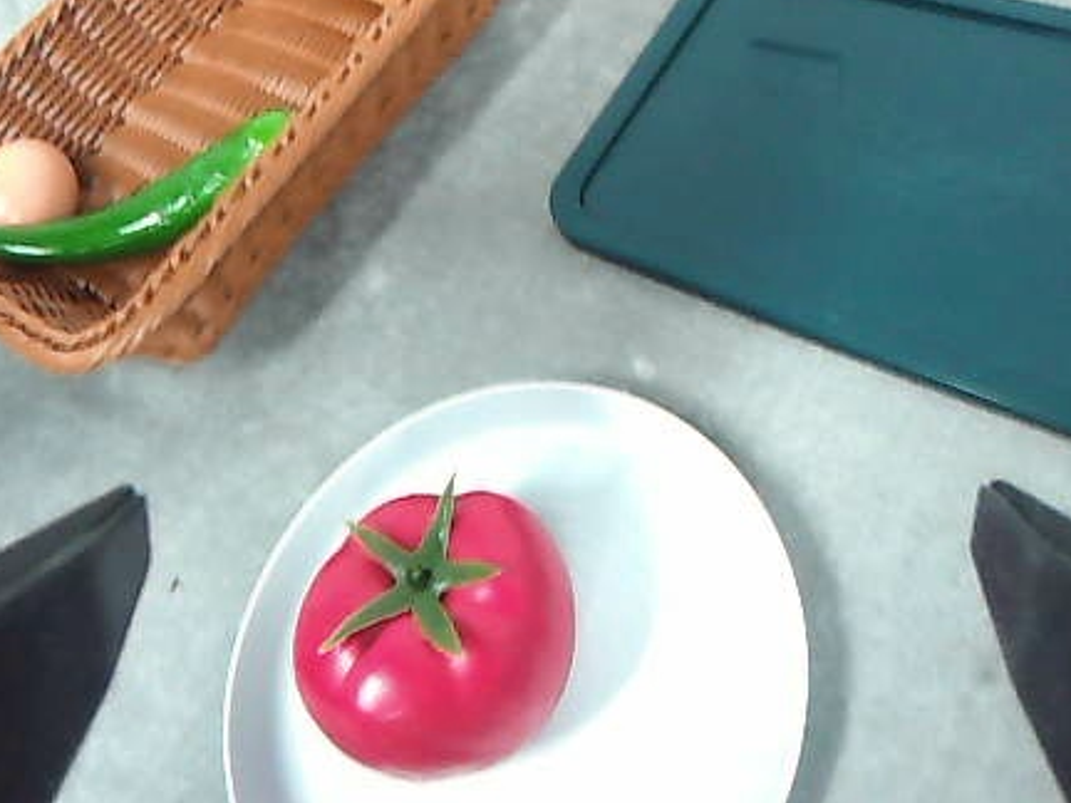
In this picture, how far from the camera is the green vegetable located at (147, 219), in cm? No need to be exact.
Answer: 47 cm, roughly.
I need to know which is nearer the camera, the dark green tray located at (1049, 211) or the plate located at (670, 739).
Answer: The plate is in front.
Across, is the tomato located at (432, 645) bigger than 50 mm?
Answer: yes
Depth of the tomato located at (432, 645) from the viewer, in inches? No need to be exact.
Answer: It's 12 in away.
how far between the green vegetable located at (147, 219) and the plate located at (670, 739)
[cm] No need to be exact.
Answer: I'd say 29 cm.
